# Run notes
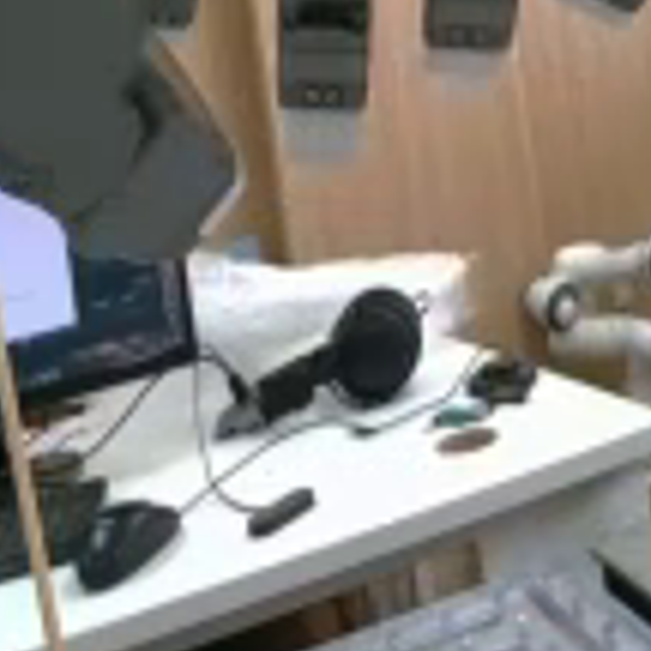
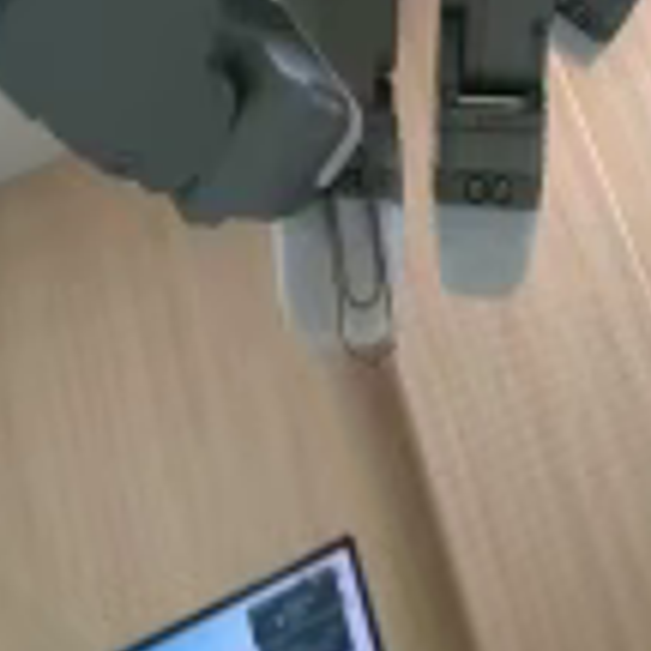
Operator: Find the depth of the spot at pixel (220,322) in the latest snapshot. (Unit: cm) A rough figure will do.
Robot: Its depth is about 295 centimetres.
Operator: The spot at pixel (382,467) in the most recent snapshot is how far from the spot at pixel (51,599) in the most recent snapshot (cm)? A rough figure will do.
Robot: Roughly 112 centimetres in a straight line.
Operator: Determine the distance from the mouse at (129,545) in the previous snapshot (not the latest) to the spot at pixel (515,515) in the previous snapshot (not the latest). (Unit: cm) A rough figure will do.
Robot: I get 33 centimetres.
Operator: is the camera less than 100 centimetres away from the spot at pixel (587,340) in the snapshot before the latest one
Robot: Nope
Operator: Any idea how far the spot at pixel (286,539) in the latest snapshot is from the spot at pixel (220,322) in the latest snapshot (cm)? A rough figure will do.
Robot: It's about 61 centimetres.
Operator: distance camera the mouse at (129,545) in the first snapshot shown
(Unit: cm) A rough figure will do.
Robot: Estimated at 71 centimetres.
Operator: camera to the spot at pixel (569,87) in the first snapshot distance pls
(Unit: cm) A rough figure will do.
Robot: Somewhere near 291 centimetres.
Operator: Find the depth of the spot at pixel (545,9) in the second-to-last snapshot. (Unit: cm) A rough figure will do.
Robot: It's about 288 centimetres away.
